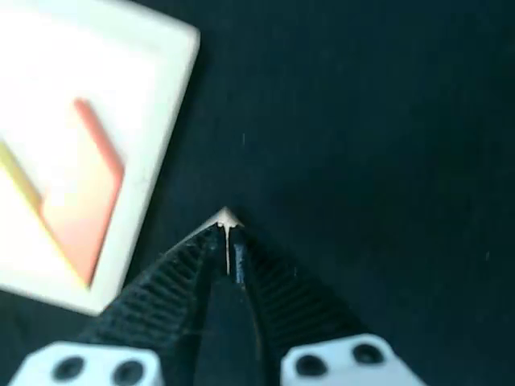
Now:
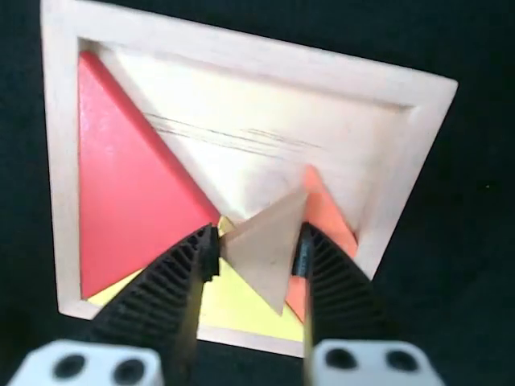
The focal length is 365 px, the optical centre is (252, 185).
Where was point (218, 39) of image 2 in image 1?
out of view
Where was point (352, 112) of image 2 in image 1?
[118, 49]
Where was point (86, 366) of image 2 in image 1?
on the gripper
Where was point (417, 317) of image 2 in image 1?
hidden
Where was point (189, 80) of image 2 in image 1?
out of view
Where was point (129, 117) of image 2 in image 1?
out of view
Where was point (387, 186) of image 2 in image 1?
[154, 129]
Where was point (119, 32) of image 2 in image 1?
out of view
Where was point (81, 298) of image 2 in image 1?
out of view
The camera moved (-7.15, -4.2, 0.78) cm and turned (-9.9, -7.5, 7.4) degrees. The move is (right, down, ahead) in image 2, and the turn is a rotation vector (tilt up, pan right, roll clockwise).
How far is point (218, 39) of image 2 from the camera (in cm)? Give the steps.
In image 1: out of view, so can't triangulate
Estimated depth ≈ 11.1 cm
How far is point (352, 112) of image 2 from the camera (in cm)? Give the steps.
In image 1: (118, 49)
Lens distortion: small
With the camera's turn undone = (118, 49) rotated by (9.9, 7.5, -7.4) degrees = (141, -4)
Disparity in x = 141 - 352 = -211 px
Pixels from centre = 141 - 252 = -111 px
Depth = (focal length · move right - pixels from centre · move ahead) / disparity = (365 · (-7.15) - (-111) · 0.78) / (-211) = (-2609.75 - (-86.58)) / (-211) = -2523.17 / (-211) = 12.0 cm
